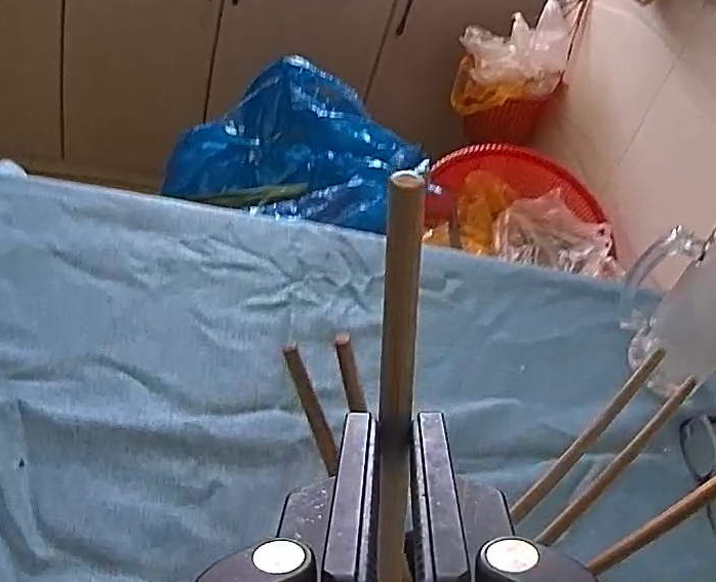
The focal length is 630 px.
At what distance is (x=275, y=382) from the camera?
0.425 metres

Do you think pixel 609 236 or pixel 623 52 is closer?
pixel 609 236

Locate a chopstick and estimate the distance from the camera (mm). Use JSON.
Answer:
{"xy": [401, 324], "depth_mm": 114}

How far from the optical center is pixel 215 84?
1.374 metres

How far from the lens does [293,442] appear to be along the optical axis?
396 millimetres

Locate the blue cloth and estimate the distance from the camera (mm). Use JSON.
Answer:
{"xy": [93, 365], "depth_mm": 392}

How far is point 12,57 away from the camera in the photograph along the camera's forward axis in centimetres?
127.1

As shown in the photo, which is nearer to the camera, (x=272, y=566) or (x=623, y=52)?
(x=272, y=566)

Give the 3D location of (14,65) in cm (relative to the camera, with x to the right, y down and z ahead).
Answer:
(-83.3, -53.0, 128.7)

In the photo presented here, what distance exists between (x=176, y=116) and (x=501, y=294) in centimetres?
111.9

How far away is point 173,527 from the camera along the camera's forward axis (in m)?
0.334

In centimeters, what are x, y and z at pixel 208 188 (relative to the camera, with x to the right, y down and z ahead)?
(-18.8, -12.7, 76.9)

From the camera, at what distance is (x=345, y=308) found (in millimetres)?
492

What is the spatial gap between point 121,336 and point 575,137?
0.964 metres

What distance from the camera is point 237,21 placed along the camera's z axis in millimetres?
1266

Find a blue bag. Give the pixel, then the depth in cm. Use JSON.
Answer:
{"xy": [288, 145], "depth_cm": 84.9}

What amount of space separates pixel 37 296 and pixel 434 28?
1.136 m

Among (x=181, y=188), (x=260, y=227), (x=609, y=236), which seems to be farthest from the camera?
(x=609, y=236)

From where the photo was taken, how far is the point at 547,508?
40.2 cm

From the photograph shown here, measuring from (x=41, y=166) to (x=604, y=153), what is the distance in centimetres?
136.5
